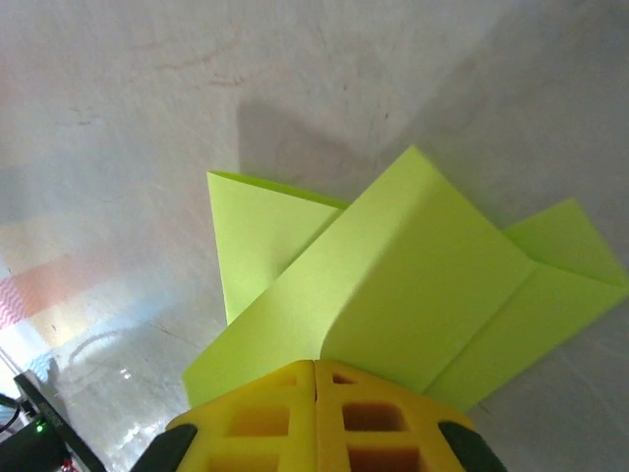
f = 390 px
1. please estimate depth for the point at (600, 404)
60 mm from the camera.
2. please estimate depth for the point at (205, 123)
89 mm from the camera.
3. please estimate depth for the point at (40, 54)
126 mm from the camera.
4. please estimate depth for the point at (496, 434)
74 mm from the camera.
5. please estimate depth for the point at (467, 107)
55 mm from the camera.
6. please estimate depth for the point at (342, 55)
63 mm from the camera.
